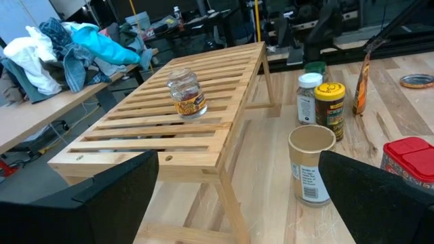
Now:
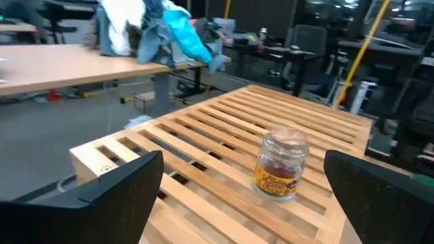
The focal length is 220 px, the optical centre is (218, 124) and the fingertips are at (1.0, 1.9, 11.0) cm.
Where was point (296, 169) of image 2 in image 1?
[195, 89]
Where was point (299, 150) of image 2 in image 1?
[188, 76]
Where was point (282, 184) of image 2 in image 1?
[190, 104]
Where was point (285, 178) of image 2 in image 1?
[190, 99]
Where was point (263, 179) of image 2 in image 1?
[180, 107]
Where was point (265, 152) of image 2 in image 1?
[173, 91]
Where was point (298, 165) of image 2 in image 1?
[194, 86]
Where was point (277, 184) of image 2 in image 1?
[188, 105]
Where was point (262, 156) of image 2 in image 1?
[173, 95]
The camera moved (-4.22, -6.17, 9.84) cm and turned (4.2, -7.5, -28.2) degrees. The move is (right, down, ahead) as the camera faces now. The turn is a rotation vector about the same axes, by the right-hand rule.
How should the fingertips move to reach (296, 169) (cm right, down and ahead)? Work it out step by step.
In image 1: (195, 89)
Lens distortion: small
Corrected for the turn = (195, 89) rotated by (-4.2, 7.5, 28.2) degrees = (238, 105)
Parallax in y = 105 - 169 = -64 px
Pixels from centre = 105 - 124 = -19 px
Depth = (focal length * move down - pixels from centre * move ahead) / parallax = (220 * (-6.17) - (-19) * 9.84) / (-64) = (-1357.4 - (-186.96)) / (-64) = -1170.44 / (-64) = 18.3 cm
Right of the camera = (x - centre x) * depth / focal length = (296 - 218) * 18.3 / 220 = 6.5 cm
Down from the camera = (y - centre y) * depth / focal length = (169 - 124) * 18.3 / 220 = 3.7 cm
From the fingertips = (right, down, depth) - fingertips = (6.5, 3.7, 18.3) - (1.0, 1.9, 11.0) = (5.5, 1.8, 7.3) cm
Between the fingers? no
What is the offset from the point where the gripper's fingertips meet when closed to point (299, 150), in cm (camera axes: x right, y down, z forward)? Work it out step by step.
In image 1: (188, 76)
Lens distortion: small
Corrected for the turn = (188, 76) rotated by (-4.2, 7.5, 28.2) degrees = (238, 91)
Parallax in x = 238 - 299 = -61 px
Pixels from centre = 238 - 218 = 20 px
Depth = (focal length * move right - pixels from centre * move ahead) / parallax = (220 * (-4.22) - 20 * 9.84) / (-61) = (-928.4 - 196.8) / (-61) = -1125.2 / (-61) = 18.4 cm
Right of the camera = (x - centre x) * depth / focal length = (299 - 218) * 18.4 / 220 = 6.8 cm
Down from the camera = (y - centre y) * depth / focal length = (150 - 124) * 18.4 / 220 = 2.2 cm
From the fingertips = (right, down, depth) - fingertips = (6.8, 2.2, 18.4) - (1.0, 1.9, 11.0) = (5.8, 0.3, 7.4) cm
Between the fingers? no
